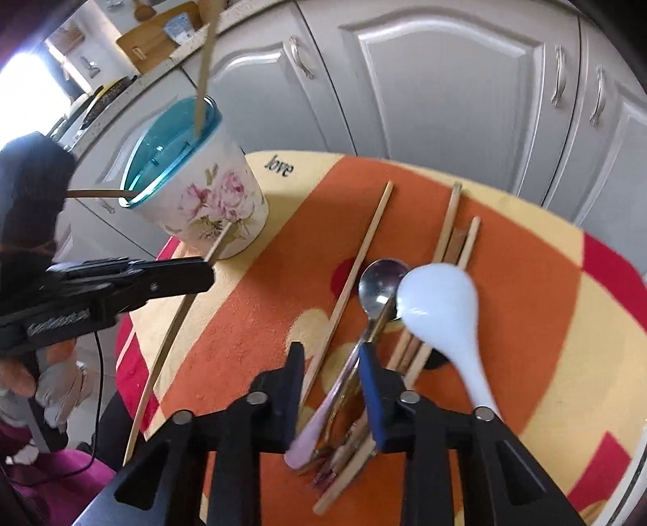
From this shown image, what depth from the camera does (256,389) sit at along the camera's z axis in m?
0.086

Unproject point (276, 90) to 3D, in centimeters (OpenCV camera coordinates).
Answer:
(-11.3, -45.4, 43.6)

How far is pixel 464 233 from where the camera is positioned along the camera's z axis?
16.6 cm

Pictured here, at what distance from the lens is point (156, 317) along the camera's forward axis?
249 mm

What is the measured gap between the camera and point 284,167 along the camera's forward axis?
10.95 inches

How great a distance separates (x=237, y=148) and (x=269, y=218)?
83 millimetres

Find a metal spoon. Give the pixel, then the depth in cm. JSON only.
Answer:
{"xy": [381, 283], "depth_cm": 15.9}

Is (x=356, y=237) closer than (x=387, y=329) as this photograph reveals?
No

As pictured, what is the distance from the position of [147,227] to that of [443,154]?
785 millimetres

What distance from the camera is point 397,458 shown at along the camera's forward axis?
125 millimetres

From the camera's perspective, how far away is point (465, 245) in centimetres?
16.2

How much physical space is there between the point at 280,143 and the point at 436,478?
770mm

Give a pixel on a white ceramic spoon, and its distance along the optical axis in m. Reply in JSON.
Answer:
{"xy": [438, 299], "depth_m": 0.133}

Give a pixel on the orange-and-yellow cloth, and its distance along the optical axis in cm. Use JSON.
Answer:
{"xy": [526, 323], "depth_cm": 12.8}

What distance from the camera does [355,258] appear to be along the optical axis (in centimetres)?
19.3

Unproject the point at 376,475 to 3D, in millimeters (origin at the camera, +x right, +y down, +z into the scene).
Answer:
(32, 120, 123)

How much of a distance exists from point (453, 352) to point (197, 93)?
23.5cm

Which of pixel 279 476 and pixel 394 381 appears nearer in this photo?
pixel 394 381

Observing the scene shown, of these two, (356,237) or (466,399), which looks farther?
(356,237)

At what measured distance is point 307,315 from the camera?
186mm
